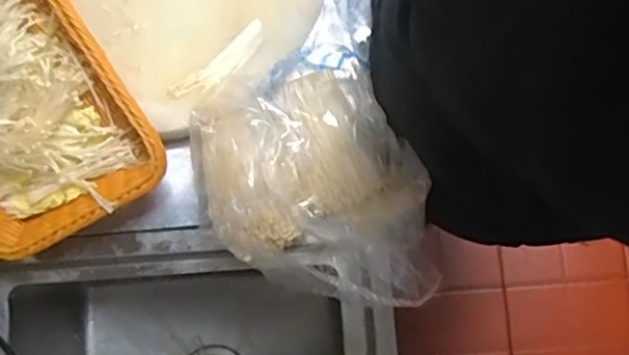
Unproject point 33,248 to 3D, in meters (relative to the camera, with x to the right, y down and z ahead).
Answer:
(-0.310, 0.078, 0.690)

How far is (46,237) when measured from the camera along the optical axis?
0.683 m

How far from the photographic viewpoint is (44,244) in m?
0.688

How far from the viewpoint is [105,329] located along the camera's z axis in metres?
1.009

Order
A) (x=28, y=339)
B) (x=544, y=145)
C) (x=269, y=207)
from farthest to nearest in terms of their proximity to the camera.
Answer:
(x=28, y=339)
(x=269, y=207)
(x=544, y=145)

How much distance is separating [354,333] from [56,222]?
36.5 cm

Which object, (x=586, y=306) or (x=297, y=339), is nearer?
(x=297, y=339)

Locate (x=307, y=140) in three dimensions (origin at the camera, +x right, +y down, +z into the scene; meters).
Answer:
(-0.007, -0.037, 0.620)

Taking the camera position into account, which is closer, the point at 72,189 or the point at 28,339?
the point at 72,189

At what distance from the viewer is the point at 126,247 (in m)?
0.749

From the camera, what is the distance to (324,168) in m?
0.644

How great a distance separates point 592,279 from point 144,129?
1.265m

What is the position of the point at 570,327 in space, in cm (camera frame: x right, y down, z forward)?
(62.0, 36.3, 150.9)

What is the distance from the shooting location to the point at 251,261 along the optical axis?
0.703m

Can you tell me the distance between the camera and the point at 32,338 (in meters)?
0.952

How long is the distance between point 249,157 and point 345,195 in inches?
4.86

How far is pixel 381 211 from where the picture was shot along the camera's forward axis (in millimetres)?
696

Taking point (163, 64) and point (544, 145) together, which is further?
point (163, 64)

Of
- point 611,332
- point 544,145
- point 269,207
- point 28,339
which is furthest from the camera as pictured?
point 611,332

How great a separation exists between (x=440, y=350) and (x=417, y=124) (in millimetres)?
1080

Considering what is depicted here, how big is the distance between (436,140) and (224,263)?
324mm

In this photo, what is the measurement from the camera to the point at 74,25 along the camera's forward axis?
2.001ft

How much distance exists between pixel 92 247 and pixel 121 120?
169mm
